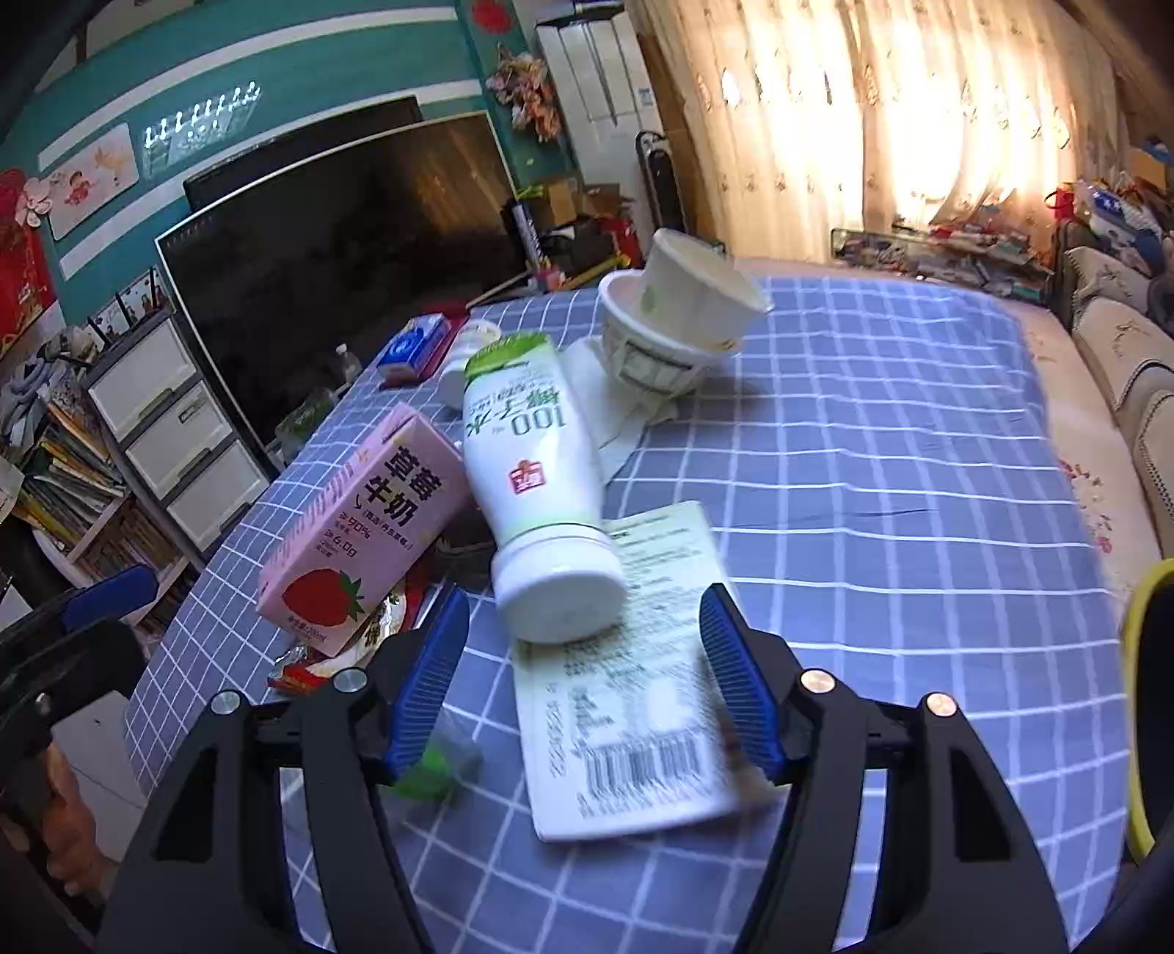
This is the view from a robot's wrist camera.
Input: Quick one: is the white bottle near (x=532, y=459) under 1.8 centimetres wide? Write 1 for yes and 0 for no.
Output: 0
Input: Camera distance of the barcode in cm?
Output: 10.7 centimetres
Input: Tell me the distance from the viewpoint to the white bottle near (x=532, y=459). Give it in cm.
Output: 15.3 centimetres
Input: Now find how far the white bottle near (x=532, y=459) is from the barcode near (x=625, y=766). Give it in cm.
Output: 10.2 centimetres
